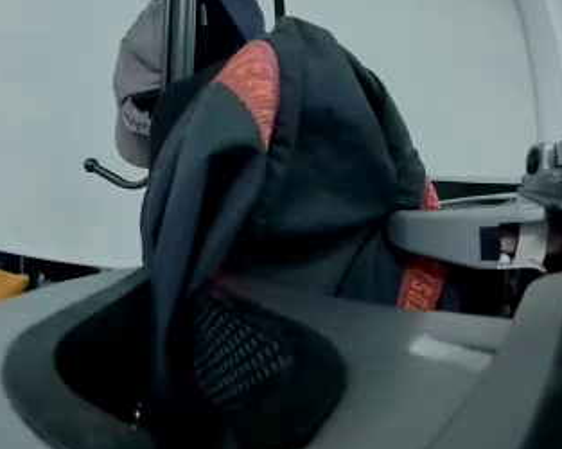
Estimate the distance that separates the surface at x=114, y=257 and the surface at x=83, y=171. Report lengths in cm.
~24.9 centimeters
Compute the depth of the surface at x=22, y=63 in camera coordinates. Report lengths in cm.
~40.4 centimeters
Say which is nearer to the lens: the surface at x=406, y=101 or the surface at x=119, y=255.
The surface at x=119, y=255
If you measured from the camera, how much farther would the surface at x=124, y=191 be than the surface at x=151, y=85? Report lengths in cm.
~32.4 centimeters
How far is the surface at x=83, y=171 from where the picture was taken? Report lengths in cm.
~55.6 centimeters
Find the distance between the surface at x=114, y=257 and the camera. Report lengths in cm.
~64.3 centimeters
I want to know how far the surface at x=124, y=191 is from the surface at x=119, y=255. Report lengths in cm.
~17.9 centimeters
